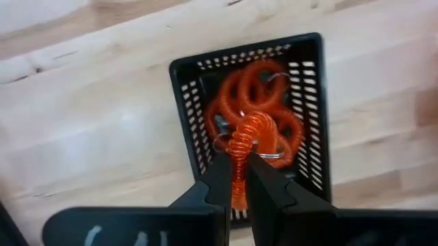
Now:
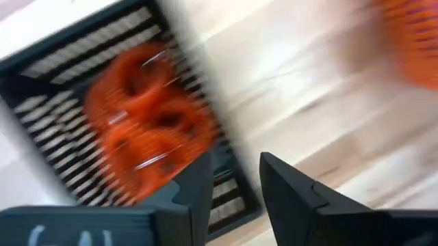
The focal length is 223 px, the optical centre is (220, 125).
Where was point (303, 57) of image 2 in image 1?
[387, 102]
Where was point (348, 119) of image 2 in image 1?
[401, 159]
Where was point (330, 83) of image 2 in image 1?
[401, 128]
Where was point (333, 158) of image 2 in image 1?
[376, 185]
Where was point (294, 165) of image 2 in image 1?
[345, 181]
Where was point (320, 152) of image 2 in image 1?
[369, 177]
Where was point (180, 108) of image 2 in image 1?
[286, 117]
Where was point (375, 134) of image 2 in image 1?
[417, 177]
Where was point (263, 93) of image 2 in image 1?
[345, 121]
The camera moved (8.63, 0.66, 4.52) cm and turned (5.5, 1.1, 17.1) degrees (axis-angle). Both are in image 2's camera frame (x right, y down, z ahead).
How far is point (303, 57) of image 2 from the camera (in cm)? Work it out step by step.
In image 1: (387, 102)
Lens distortion: small
Without the rotation = (387, 102) rotated by (-5.5, -1.1, -17.1) degrees = (367, 77)
Shift in x = 367 - 303 = 64 px
Pixels from centre = 367 - 220 = 147 px
Depth = (focal length * move right - pixels from centre * move ahead) / shift = (223 * 8.63 - 147 * 4.52) / 64 = (1924.49 - 664.44) / 64 = 1260.05 / 64 = 19.7 cm
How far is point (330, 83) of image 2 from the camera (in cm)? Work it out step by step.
In image 1: (401, 128)
Lens distortion: small
Without the rotation = (401, 128) rotated by (-5.5, -1.1, -17.1) degrees = (389, 97)
Shift in x = 389 - 330 = 59 px
Pixels from centre = 389 - 220 = 169 px
Depth = (focal length * move right - pixels from centre * move ahead) / shift = (223 * 8.63 - 169 * 4.52) / 59 = (1924.49 - 763.88) / 59 = 1160.61 / 59 = 19.7 cm
